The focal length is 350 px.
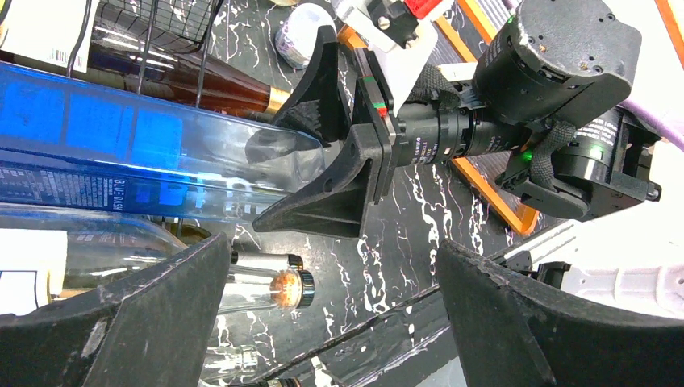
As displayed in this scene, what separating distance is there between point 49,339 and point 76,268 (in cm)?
15.2

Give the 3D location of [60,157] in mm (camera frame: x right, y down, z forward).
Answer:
(-142, -20, 177)

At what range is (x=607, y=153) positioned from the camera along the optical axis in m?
0.224

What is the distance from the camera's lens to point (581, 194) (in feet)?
0.768

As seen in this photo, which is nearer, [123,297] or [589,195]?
[123,297]

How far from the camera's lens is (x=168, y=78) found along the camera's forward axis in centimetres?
31.1

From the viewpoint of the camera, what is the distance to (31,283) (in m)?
0.157

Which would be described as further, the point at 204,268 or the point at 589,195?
the point at 589,195

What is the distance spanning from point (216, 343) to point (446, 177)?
0.423 m

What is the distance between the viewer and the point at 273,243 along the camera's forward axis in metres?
0.421

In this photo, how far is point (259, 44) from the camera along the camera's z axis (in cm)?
42.5

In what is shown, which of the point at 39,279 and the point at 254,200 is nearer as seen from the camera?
the point at 39,279

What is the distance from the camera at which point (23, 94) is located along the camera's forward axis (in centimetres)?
17.9

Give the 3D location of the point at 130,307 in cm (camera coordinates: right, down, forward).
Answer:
(-4.6, 2.5, 7.8)

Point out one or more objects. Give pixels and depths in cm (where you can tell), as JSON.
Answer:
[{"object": "amber bottle", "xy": [186, 81], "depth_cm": 32.1}, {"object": "wine rack", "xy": [165, 22]}]

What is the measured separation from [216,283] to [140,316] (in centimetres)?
5.2

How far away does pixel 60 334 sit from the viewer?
58mm

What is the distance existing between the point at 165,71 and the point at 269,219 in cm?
17.6
